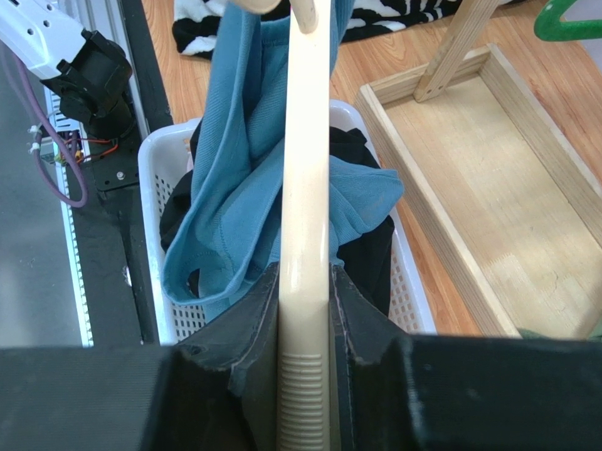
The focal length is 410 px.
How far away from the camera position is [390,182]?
0.415 metres

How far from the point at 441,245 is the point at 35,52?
505 mm

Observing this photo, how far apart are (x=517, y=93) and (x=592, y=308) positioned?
32.3cm

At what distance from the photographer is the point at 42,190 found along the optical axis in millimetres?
539

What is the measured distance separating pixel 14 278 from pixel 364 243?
431 mm

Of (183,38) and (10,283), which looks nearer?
(10,283)

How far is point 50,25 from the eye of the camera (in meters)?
0.408

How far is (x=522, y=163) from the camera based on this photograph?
598mm

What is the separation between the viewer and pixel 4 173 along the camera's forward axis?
0.544 m

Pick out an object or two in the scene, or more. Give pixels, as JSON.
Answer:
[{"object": "cream hanger", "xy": [304, 160]}]

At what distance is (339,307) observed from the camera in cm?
9.9

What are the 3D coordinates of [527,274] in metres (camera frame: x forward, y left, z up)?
(0.539, -0.305, -0.066)

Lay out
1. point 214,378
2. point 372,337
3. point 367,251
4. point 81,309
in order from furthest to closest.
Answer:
point 81,309, point 367,251, point 372,337, point 214,378

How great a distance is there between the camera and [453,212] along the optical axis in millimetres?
564

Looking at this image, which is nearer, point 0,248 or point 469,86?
point 0,248

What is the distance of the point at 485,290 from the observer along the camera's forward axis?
19.00 inches

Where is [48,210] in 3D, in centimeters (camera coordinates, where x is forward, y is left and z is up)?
(53.0, 33.2, 1.9)

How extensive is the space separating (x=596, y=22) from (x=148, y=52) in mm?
597
